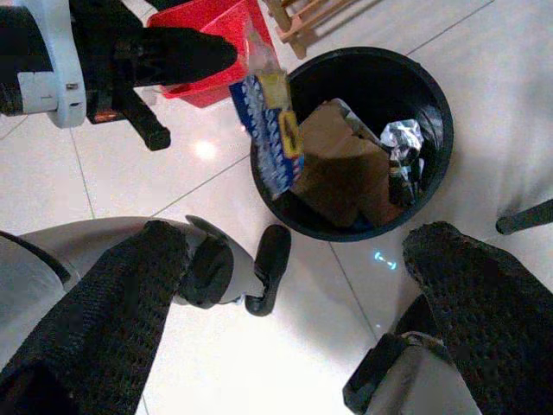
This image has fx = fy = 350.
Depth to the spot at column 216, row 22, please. 82.5 cm
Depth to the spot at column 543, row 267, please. 53.5 cm
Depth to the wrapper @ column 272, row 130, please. 34.5 cm
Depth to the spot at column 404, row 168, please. 52.4 cm
